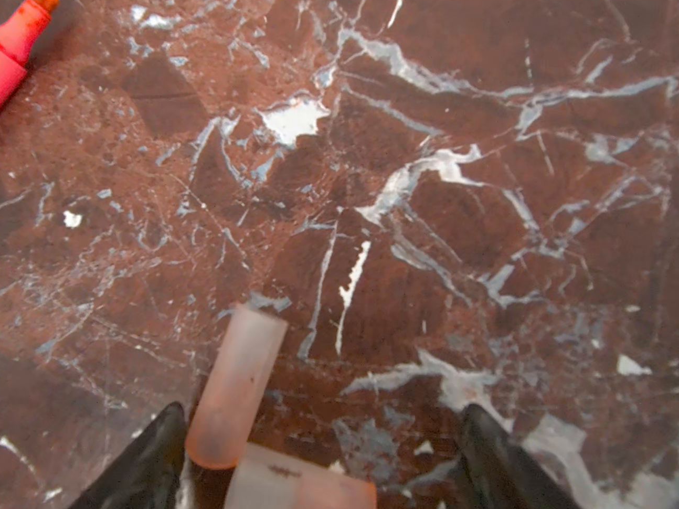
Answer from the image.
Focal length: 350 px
<question>What's the pen cap at pixel 238,380's width? Reply in plain English.</question>
<answer>0.016 m, roughly.</answer>
<question>how far away is the pen cap at pixel 238,380 from the camera in this shot
Reply in plain English.</question>
<answer>Around 0.094 m.</answer>
